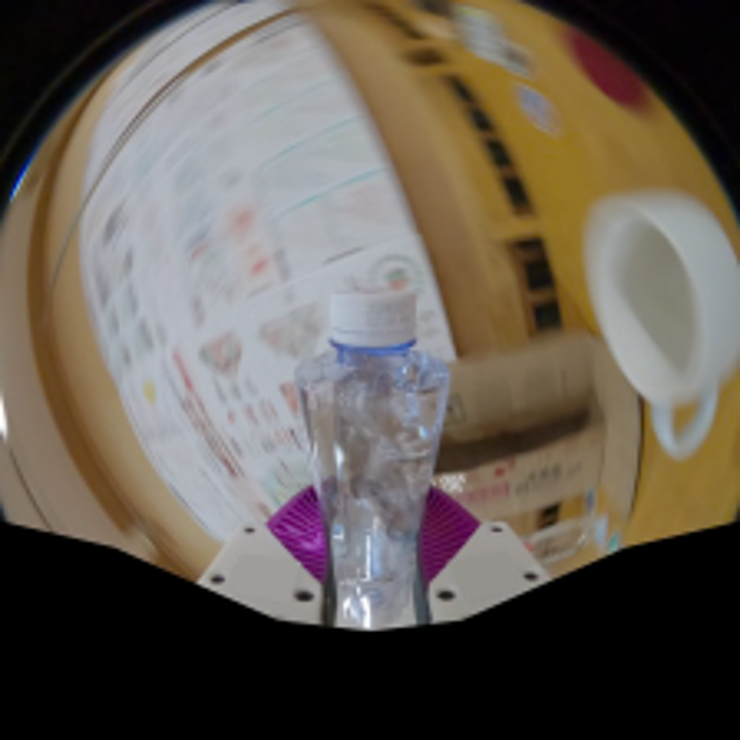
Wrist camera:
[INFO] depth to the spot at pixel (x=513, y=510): 327mm
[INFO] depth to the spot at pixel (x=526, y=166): 283mm
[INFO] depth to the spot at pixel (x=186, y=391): 672mm
